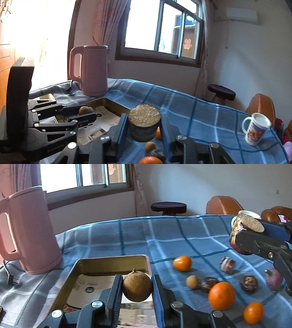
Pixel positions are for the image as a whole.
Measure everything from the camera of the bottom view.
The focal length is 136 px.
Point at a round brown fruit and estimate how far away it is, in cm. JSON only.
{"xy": [137, 286], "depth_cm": 10.1}
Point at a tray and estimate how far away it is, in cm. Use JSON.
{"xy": [112, 260], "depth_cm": 27.4}
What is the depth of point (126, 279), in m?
0.11
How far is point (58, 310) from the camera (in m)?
0.07
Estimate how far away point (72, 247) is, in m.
0.41
